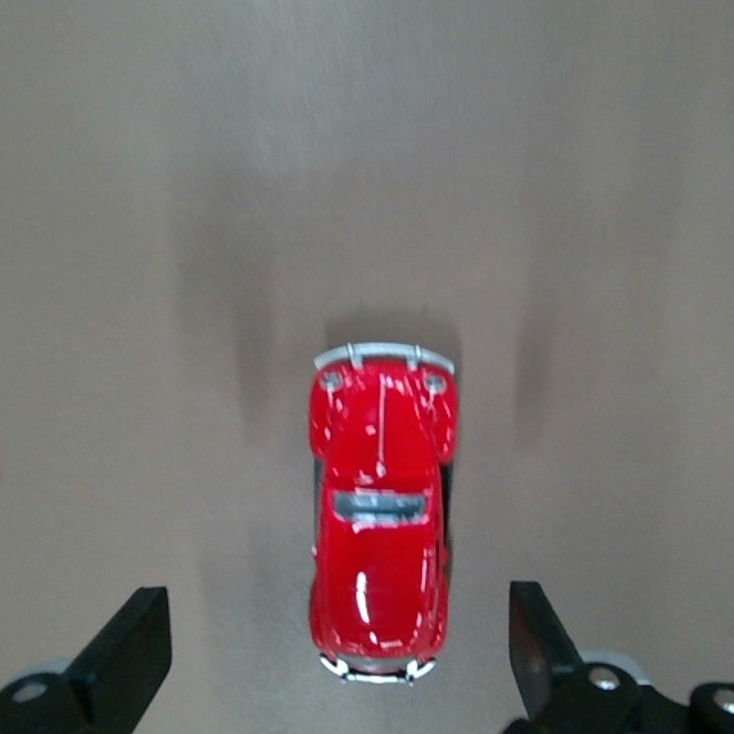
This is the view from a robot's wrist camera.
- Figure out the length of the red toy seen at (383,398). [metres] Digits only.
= 0.112
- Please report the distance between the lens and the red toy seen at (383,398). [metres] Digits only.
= 0.171
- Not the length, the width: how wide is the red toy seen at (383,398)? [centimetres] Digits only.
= 3.9
